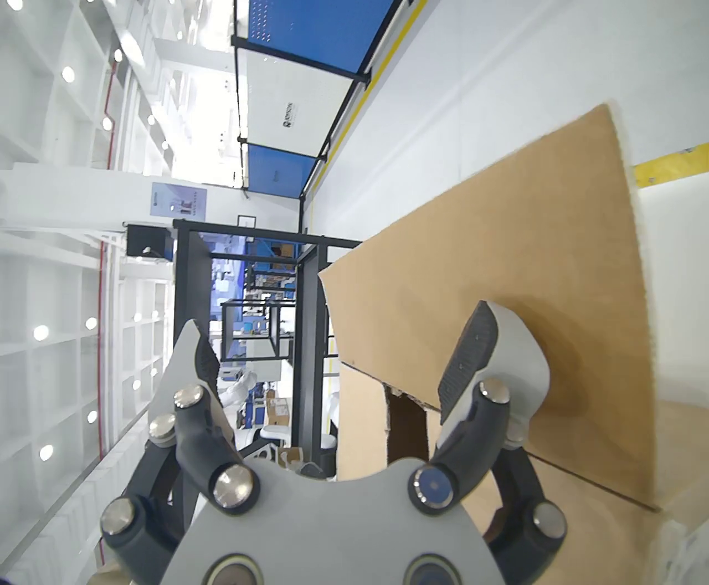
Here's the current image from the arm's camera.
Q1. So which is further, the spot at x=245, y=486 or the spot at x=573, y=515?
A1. the spot at x=573, y=515

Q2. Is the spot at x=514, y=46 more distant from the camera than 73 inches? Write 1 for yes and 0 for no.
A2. 0

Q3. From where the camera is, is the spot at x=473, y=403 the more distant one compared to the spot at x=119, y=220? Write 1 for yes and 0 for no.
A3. 0

